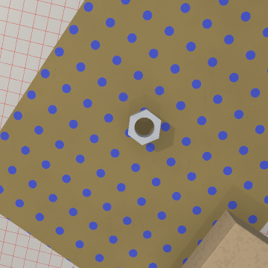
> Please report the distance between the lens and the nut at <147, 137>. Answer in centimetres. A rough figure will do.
~34 centimetres.
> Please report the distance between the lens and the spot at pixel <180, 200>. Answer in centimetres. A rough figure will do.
~37 centimetres.
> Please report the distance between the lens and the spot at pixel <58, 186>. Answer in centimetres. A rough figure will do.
~37 centimetres.
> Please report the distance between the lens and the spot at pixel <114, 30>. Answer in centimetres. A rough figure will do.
~34 centimetres.
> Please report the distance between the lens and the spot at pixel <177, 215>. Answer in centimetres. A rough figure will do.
~37 centimetres.
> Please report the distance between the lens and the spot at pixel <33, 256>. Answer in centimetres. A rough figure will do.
~38 centimetres.
